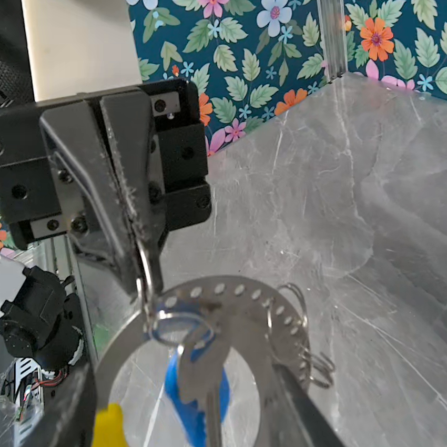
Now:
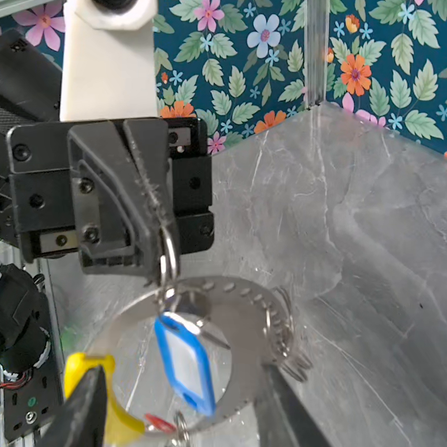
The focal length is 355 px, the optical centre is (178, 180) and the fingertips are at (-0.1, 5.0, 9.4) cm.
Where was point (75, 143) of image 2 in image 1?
[47, 133]
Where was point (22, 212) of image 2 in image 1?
[6, 205]
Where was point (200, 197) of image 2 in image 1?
[195, 167]
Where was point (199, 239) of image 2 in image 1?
[196, 212]
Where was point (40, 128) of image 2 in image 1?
[8, 118]
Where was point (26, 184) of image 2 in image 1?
[5, 176]
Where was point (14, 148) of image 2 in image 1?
out of view
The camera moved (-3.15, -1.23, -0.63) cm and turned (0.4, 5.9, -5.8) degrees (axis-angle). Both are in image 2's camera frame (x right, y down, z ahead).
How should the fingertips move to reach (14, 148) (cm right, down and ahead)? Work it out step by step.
Same point in image 1: out of view, so can't triangulate
Depth ≈ 16.1 cm
Right of the camera = (x - centre x) * depth / focal length = (14 - 178) * 16.1 / 355 = -7.4 cm
Down from the camera = (y - centre y) * depth / focal length = (148 - 180) * 16.1 / 355 = -1.5 cm
From the fingertips = (right, down, depth) - fingertips = (-7.4, -1.5, 16.1) - (-0.1, 5.0, 9.4) = (-7.3, -6.5, 6.7) cm
Is that point where the fingertips would close? no
